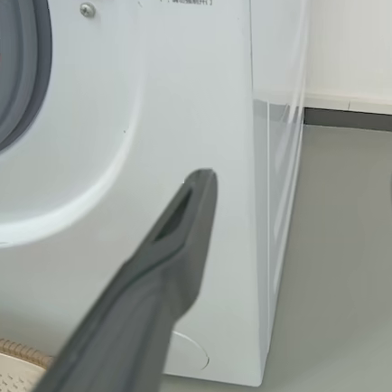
Depth check: is the spot at pixel (x=132, y=30) in front of the spot at pixel (x=327, y=320) from the camera's point of view? True or false? Answer: True
closer one? the spot at pixel (x=23, y=89) / the spot at pixel (x=240, y=300) Answer: The spot at pixel (x=23, y=89)
I'm checking: the spot at pixel (x=118, y=160) further than 70 cm from the camera? True or false? Answer: False
Answer this for the image: the spot at pixel (x=83, y=5) closer to the camera than the spot at pixel (x=193, y=361)? True or false? Answer: True
I want to know how far the spot at pixel (x=23, y=89) is from the spot at pixel (x=83, y=5). Measure in centimeters. Round it. Answer: 9 cm
